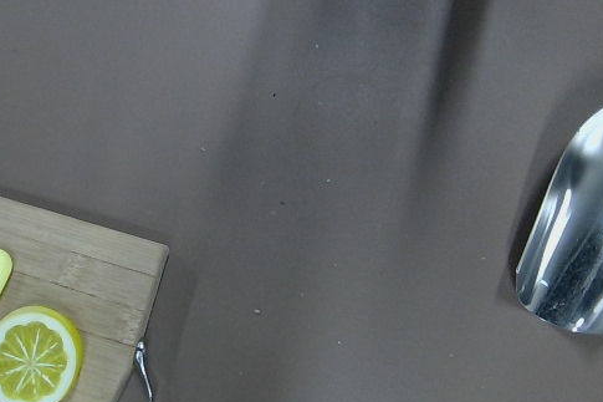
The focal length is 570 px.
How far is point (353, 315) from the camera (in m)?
0.37
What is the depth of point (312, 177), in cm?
37.8
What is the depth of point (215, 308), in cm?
37.2
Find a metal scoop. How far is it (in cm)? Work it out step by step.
Location: (586, 271)
Opposite edges: (586, 122), (586, 332)
Size in the image = 332 - 122 = 210 px
Real size ~ 12.5 cm
Depth = focal length * real size / size in the image = 570 * 12.5 / 210 = 33.9 cm
